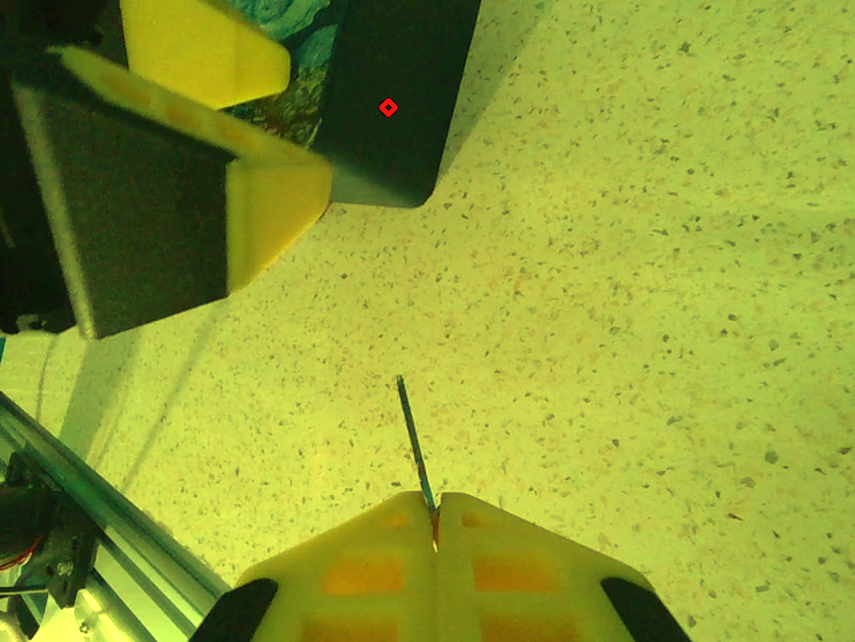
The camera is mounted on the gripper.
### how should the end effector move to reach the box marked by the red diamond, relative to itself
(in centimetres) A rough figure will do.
left: 2 centimetres / up: 6 centimetres / forward: 16 centimetres

